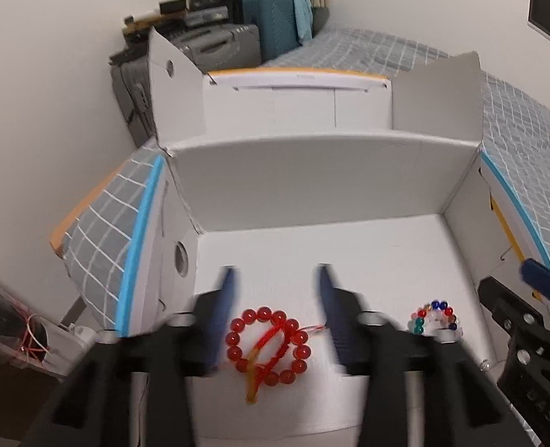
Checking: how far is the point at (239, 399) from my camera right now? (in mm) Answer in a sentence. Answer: Looking through the camera, the point at (239, 399) is about 179mm away.
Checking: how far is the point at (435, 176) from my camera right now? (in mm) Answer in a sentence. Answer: Looking through the camera, the point at (435, 176) is about 237mm away.
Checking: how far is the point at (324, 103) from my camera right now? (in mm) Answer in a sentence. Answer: Looking through the camera, the point at (324, 103) is about 392mm away.
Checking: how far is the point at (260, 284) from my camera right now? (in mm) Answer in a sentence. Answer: Looking through the camera, the point at (260, 284) is about 247mm away.
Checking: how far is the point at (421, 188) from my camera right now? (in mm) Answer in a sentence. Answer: Looking through the camera, the point at (421, 188) is about 252mm away.
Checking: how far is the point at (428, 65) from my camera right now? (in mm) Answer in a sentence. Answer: Looking through the camera, the point at (428, 65) is about 267mm away.
